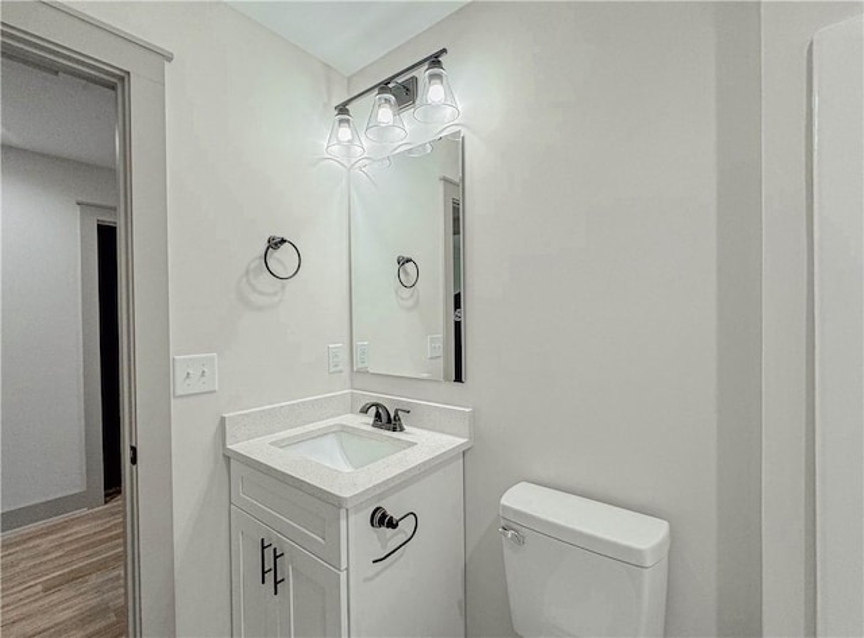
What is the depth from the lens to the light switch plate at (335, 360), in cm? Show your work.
Edge pixels: (336, 343), (337, 373)
Real span parallel to the image plane ~ 12.7 cm
Apparent span = sqrt((337 - 336)**2 + (373 - 343)**2) = 30 px
Focal length ~ 430 px
Distance = focal length * real span / apparent span = 430 * 12.7 / 30 = 182.0 cm
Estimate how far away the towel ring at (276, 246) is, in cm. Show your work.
Edge pixels: (281, 236), (281, 281)
Real span parallel to the image plane ~ 16.4 cm
Apparent span = 281 - 236 = 45 px
Distance = focal length * real span / apparent span = 430 * 16.4 / 45 = 156.7 cm
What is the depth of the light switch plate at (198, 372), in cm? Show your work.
Edge pixels: (172, 375), (218, 375)
Real span parallel to the image plane ~ 14.5 cm
Apparent span = 218 - 172 = 46 px
Distance = focal length * real span / apparent span = 430 * 14.5 / 46 = 135.5 cm
